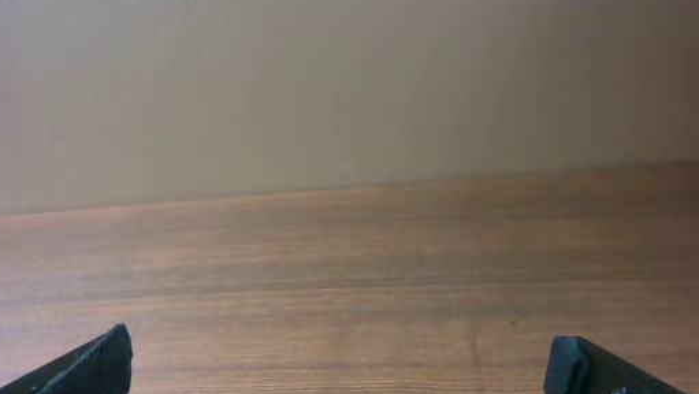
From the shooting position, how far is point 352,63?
56.2 cm

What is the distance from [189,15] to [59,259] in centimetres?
33.8

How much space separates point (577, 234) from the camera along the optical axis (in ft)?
1.538

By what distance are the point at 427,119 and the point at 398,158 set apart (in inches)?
2.59

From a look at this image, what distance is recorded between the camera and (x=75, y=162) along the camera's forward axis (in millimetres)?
639

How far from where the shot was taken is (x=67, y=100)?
59.7 cm

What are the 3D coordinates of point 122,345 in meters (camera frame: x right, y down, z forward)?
(-0.047, 0.031, 0.092)

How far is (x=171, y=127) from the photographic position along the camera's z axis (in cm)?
60.9

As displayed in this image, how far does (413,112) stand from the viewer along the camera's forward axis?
23.17 inches

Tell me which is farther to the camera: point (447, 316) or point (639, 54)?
point (639, 54)

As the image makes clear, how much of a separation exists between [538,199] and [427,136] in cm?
16.3

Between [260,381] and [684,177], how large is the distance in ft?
1.865

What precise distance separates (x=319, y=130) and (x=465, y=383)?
386 millimetres

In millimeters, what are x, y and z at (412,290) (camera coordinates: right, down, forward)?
(58, 87, 413)

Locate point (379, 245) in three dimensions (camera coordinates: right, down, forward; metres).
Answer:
(0.033, 0.053, 0.489)

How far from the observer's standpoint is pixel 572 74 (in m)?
0.558

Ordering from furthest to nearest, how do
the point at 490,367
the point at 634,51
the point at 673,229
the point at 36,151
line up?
the point at 36,151 → the point at 634,51 → the point at 673,229 → the point at 490,367

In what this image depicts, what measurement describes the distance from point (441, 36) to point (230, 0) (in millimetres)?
260

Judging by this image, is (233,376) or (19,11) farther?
(19,11)

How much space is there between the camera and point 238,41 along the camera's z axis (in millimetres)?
554

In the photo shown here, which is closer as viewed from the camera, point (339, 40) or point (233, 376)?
point (233, 376)

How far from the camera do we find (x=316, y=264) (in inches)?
18.40

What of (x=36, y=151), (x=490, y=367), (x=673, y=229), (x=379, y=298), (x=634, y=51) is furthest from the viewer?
(x=36, y=151)
